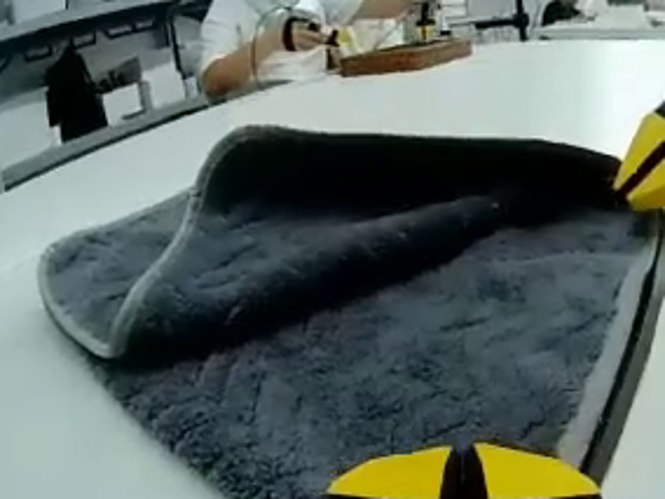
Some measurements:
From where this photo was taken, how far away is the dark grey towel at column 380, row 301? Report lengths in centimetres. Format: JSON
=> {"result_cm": 21.7}
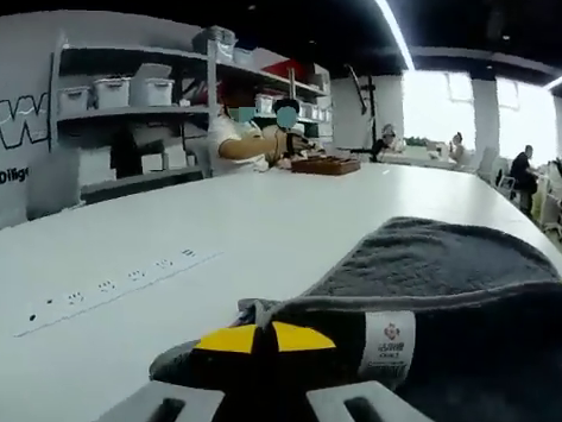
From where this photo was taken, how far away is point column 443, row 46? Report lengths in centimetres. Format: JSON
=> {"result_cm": 350.5}
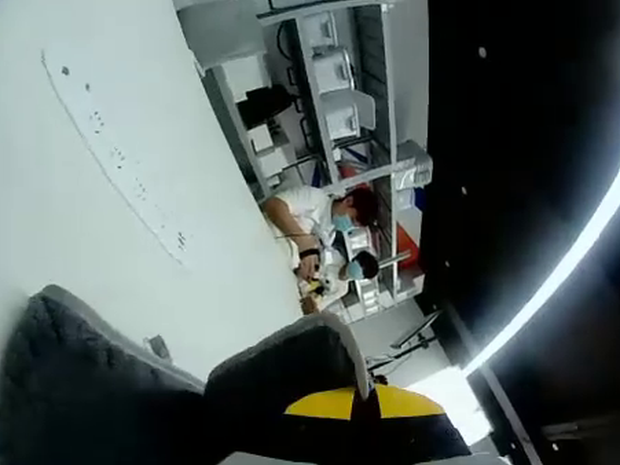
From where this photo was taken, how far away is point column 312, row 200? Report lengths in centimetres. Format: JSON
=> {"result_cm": 165.2}
